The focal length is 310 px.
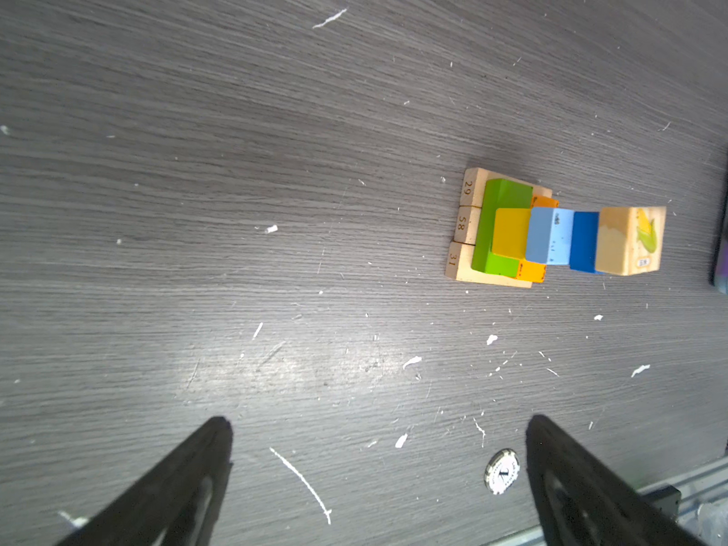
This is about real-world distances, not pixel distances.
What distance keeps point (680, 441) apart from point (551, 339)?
31.8 centimetres

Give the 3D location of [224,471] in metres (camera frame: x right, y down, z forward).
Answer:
(-0.038, 0.050, 0.086)

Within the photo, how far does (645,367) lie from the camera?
344mm

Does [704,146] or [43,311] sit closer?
[43,311]

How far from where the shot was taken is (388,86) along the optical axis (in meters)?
0.19

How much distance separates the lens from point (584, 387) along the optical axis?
31.0 centimetres

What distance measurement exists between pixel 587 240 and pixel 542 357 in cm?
15.9

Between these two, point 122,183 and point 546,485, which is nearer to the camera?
point 546,485

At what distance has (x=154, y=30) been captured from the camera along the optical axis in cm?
14.4

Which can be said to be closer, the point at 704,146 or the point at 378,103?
the point at 378,103

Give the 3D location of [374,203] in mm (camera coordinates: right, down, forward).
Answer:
(7, -43, 198)

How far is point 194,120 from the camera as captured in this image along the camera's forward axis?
0.16 meters

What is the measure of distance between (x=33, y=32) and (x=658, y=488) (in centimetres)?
69.0

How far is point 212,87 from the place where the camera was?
156 millimetres

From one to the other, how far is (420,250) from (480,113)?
0.333 feet

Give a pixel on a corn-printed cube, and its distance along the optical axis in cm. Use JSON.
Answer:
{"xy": [631, 240], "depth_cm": 13.7}

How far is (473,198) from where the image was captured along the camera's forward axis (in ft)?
0.68

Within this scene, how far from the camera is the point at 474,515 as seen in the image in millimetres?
283
